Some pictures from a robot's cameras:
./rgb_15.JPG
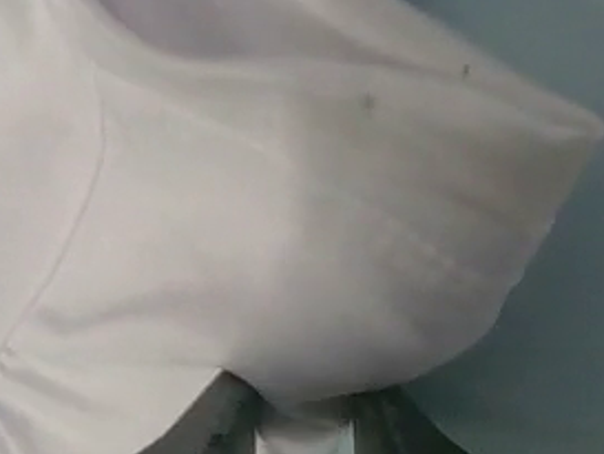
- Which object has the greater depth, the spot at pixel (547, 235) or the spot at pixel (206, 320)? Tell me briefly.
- the spot at pixel (206, 320)
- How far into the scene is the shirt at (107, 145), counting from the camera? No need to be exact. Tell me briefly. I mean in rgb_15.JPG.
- Estimated at 16 centimetres.
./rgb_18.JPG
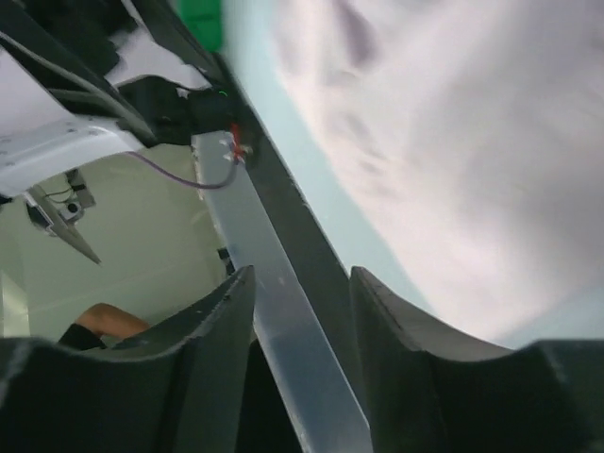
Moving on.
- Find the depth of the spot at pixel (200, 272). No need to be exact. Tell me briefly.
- About 180 centimetres from the camera.
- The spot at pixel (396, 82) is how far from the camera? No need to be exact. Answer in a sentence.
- The camera is 19 centimetres from the spot at pixel (396, 82).
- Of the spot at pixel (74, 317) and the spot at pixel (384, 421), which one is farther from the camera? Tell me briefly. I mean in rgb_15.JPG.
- The spot at pixel (74, 317), I'd say.
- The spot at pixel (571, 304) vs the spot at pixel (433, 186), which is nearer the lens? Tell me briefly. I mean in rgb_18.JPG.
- the spot at pixel (571, 304)
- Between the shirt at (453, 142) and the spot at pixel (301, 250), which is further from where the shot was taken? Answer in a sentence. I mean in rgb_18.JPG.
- The spot at pixel (301, 250) is further away.
